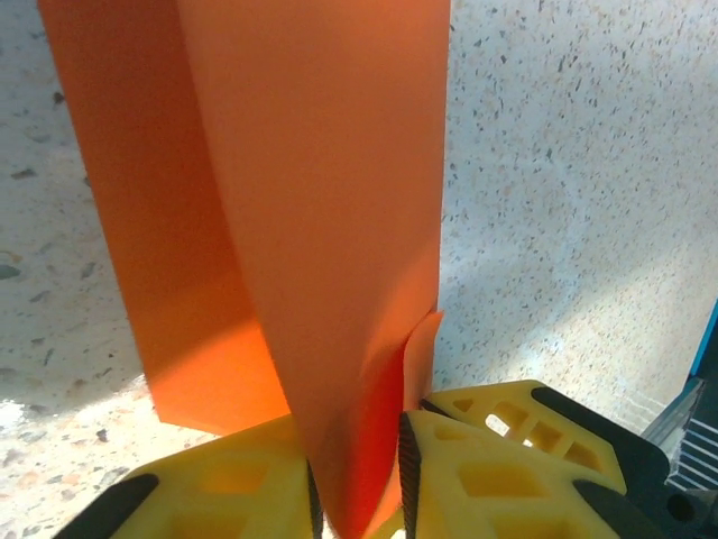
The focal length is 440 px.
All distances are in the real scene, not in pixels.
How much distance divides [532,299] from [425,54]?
128 millimetres

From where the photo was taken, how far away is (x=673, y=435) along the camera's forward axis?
0.55m

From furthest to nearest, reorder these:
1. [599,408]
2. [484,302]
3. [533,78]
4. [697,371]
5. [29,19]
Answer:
[697,371], [599,408], [484,302], [533,78], [29,19]

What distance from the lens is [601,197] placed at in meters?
0.21

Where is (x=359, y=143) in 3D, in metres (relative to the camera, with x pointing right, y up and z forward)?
(0.000, 0.031, 0.109)

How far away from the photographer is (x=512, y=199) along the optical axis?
16.5 centimetres

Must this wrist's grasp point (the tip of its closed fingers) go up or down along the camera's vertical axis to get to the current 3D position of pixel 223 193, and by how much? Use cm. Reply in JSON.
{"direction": "up", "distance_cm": 5.0}

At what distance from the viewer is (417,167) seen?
0.417 feet

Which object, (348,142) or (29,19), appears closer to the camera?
(29,19)

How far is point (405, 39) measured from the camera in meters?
0.11

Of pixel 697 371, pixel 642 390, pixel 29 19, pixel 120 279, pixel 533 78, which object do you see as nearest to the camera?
pixel 29 19

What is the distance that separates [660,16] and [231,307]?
220 mm

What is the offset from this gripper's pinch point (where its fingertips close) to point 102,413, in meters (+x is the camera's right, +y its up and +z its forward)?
(-0.058, 0.002, 0.002)

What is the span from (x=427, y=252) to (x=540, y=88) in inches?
2.87

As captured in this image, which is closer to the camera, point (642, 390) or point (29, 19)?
point (29, 19)

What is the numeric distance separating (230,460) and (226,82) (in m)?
0.07

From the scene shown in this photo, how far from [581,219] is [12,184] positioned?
0.696 ft

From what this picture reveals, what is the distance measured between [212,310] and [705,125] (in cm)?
31.6

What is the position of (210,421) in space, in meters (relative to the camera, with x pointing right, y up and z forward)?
(-0.038, -0.039, 0.111)

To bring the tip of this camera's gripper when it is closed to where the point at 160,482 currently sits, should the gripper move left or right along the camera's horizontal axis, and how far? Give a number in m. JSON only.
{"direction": "left", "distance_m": 0.030}

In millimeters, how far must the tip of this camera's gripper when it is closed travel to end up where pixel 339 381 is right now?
11

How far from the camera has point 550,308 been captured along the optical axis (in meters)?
0.22

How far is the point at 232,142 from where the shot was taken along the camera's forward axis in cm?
8.8

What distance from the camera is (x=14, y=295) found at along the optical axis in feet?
0.26

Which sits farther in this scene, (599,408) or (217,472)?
(599,408)

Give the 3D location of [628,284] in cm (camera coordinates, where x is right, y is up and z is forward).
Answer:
(17.2, -1.0, 27.6)

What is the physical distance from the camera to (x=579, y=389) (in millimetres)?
281
